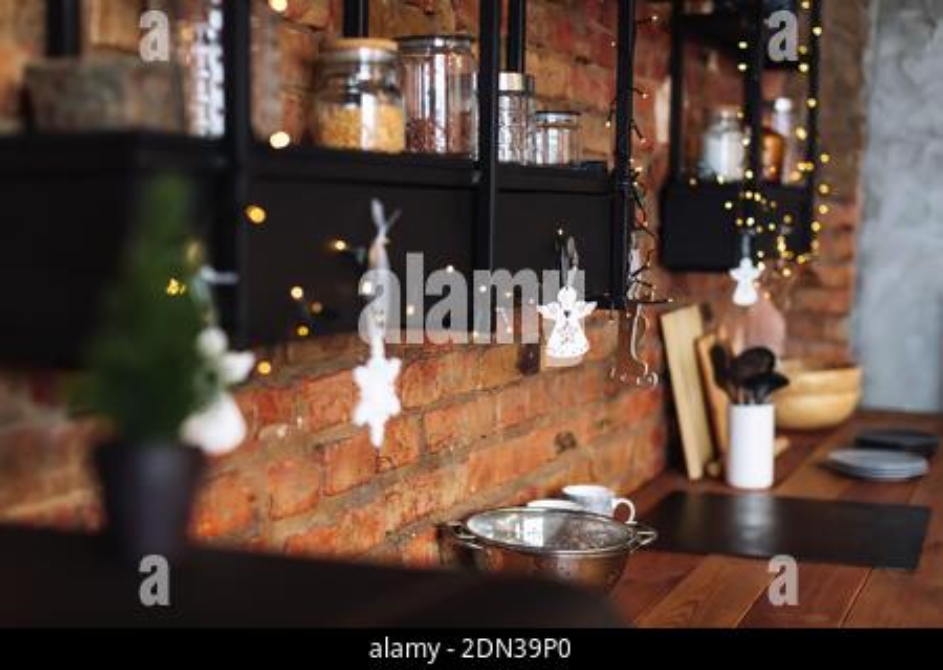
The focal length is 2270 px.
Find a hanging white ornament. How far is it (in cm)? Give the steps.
Position in the image: (378, 363)
Endpoints: (376, 447), (380, 204)
Size in the image = sqrt((380 - 376)^2 + (447 - 204)^2) = 243 px
True size: about 26.4 cm
Depth = focal length * true size / size in the image = 2270 * 26.4 / 243 = 246.6 cm
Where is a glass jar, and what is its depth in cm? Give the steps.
Position in the image: (441, 93)
Endpoints: (432, 36), (447, 153)
Size in the image = sqrt((447 - 432)^2 + (153 - 36)^2) = 118 px
True size: about 14.1 cm
Depth = focal length * true size / size in the image = 2270 * 14.1 / 118 = 271.2 cm
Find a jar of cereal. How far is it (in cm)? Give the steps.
Position in the image: (359, 97)
Endpoints: (353, 38), (363, 149)
Size in the image = sqrt((363 - 353)^2 + (149 - 38)^2) = 111 px
True size: about 12.2 cm
Depth = focal length * true size / size in the image = 2270 * 12.2 / 111 = 249.5 cm
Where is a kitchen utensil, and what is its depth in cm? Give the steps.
Position in the image: (547, 543)
Endpoints: (443, 537), (650, 543)
Size in the image = sqrt((650 - 443)^2 + (543 - 537)^2) = 207 px
True size: about 28.5 cm
Depth = focal length * true size / size in the image = 2270 * 28.5 / 207 = 312.5 cm
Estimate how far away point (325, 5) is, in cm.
278.4
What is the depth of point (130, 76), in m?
2.144
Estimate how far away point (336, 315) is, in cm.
239.3
